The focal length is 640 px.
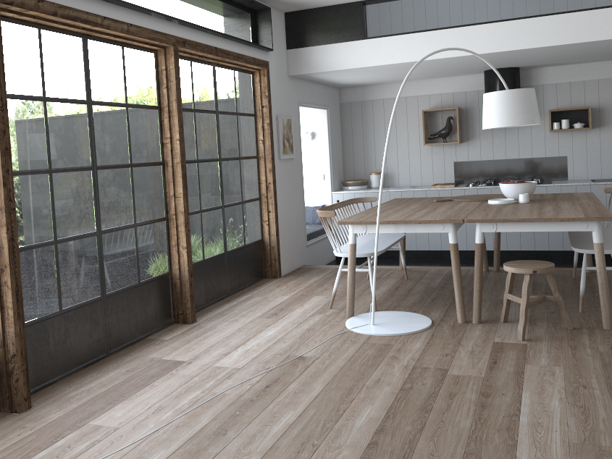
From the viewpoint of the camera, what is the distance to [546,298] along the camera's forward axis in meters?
4.41

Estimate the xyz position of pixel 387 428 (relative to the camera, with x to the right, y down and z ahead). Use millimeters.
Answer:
(373, 909, 3027)

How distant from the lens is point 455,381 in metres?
3.56

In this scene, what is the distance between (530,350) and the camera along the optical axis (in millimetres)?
4013

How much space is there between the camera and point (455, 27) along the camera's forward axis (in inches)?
249

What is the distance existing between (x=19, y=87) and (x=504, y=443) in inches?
122

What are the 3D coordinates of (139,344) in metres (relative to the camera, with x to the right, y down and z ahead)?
(-1.18, 0.82, 4.55)

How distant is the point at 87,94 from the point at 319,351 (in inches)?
89.0

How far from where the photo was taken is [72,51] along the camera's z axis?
3.96 m

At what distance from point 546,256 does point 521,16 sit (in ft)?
9.40

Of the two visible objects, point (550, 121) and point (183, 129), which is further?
point (550, 121)

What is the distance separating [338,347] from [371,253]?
1.09 m

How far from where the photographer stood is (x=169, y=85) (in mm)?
4848

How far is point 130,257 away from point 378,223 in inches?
70.8

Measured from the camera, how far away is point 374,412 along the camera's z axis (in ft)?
10.5

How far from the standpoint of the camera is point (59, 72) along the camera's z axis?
3843 millimetres

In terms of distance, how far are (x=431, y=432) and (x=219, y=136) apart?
3.60m

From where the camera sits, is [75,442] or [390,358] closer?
[75,442]

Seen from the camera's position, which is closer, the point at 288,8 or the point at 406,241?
the point at 288,8

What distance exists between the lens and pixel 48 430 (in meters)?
3.17

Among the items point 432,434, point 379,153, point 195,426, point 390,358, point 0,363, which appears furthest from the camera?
point 379,153

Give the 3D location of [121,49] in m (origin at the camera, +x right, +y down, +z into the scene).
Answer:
(-1.32, -1.28, 4.43)

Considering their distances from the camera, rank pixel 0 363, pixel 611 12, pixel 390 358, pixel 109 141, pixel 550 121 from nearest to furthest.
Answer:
pixel 0 363, pixel 390 358, pixel 109 141, pixel 611 12, pixel 550 121
